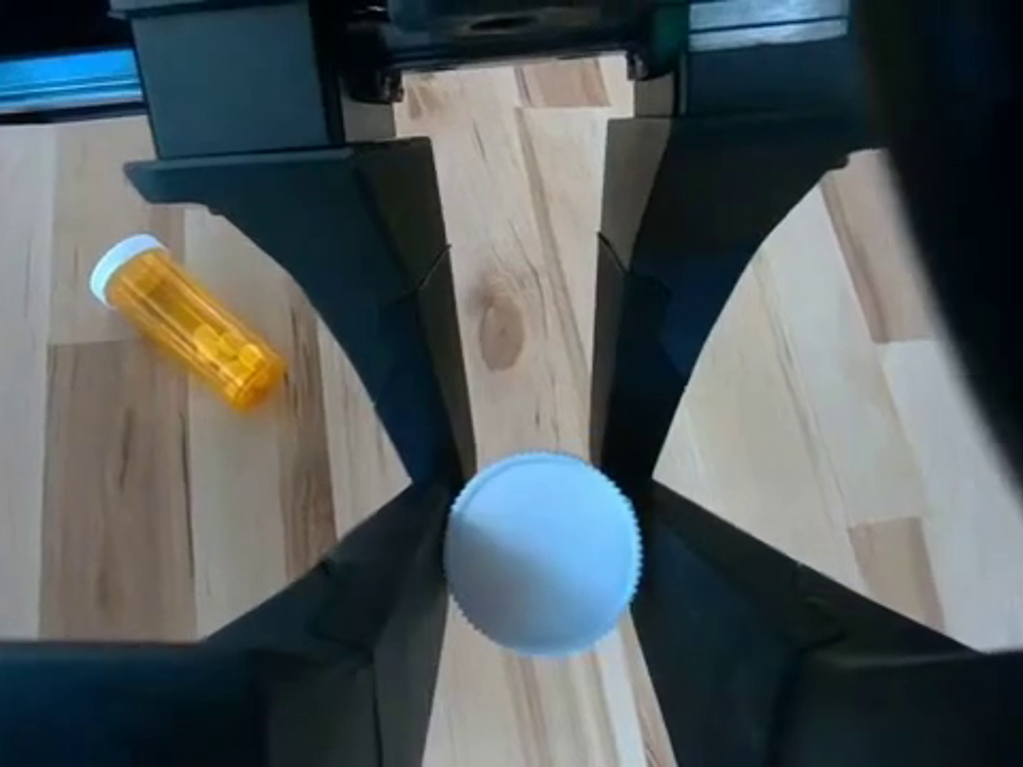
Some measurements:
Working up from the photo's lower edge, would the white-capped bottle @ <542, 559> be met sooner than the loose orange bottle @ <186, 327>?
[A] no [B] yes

B

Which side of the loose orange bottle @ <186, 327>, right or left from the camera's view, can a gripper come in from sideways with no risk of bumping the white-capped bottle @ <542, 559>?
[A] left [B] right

A

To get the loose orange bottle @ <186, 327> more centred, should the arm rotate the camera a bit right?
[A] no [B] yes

A

